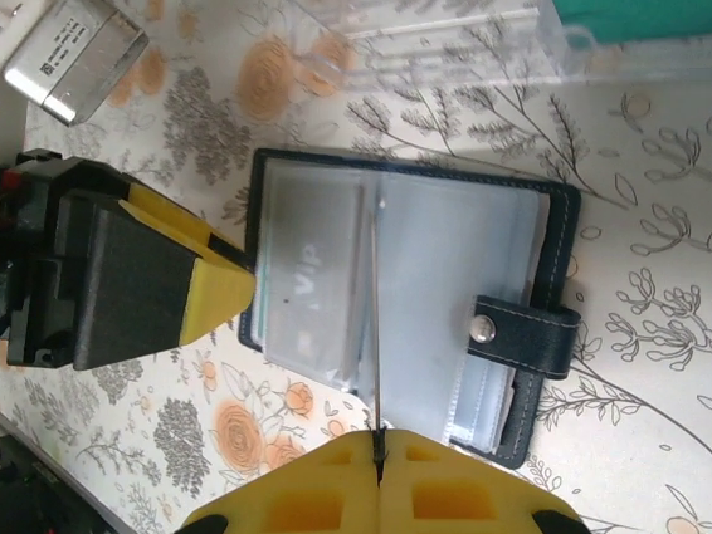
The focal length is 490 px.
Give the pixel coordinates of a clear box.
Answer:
(406, 18)

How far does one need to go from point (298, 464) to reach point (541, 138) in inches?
5.49

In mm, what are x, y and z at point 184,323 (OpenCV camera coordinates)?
(-63, 21, 183)

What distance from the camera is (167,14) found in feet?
0.978

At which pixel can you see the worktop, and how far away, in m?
(671, 217), 0.146 m

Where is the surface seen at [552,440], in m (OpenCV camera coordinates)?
(0.070, 0.062, 0.171)

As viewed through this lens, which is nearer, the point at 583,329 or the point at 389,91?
the point at 583,329

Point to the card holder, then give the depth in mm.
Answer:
(463, 283), 174 mm

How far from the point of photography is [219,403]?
0.288 metres

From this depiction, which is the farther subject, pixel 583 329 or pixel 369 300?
pixel 369 300

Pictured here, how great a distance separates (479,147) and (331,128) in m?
0.074

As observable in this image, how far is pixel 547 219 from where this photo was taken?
161 mm

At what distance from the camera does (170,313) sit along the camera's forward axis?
0.590ft

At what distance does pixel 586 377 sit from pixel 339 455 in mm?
116

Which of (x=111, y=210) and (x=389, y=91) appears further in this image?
(x=389, y=91)

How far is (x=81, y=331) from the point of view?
170 mm

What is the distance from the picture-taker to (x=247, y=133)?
0.855 feet

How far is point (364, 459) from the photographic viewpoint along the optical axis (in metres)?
0.078

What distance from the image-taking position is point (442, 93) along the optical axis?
19.0 centimetres
